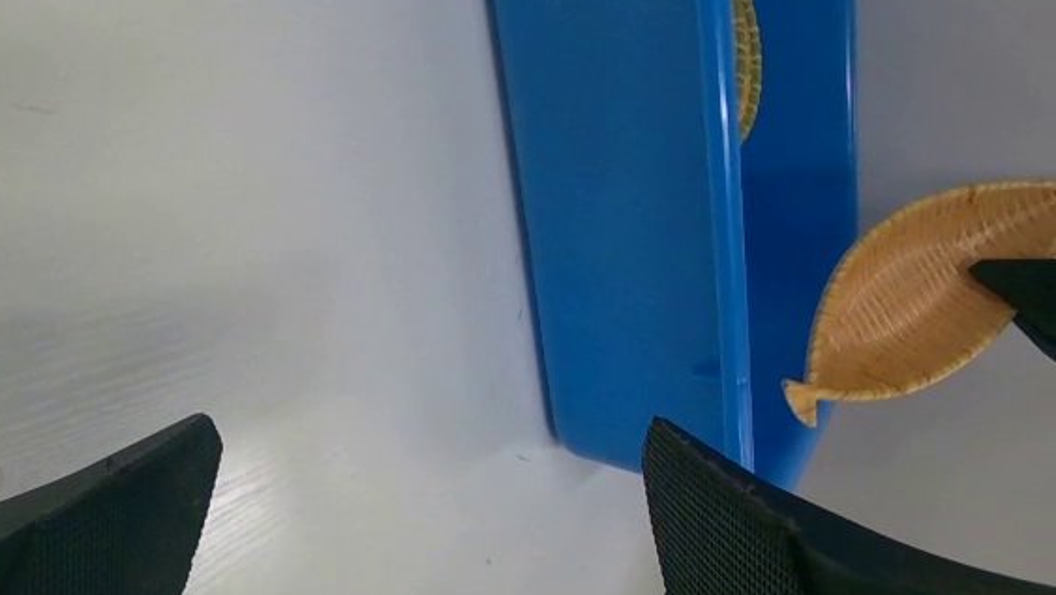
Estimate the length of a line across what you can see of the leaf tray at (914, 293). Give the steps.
Real size ≈ 10.5 cm
Edge pixels: (873, 229), (970, 358)
Size in pixels = √((970 - 873)² + (358 - 229)²) = 161 px
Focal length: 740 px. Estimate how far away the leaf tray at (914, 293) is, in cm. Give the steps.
Distance from the camera = focal length × real size / size in pixels = 740 × 10.5 / 161 = 48.3 cm
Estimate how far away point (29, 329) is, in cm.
24.1
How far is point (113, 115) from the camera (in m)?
0.260
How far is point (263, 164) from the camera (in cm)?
31.3
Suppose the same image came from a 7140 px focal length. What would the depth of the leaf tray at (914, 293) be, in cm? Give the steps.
Distance from the camera = focal length × real size / size in pixels = 7140 × 10.5 / 161 = 465.7 cm
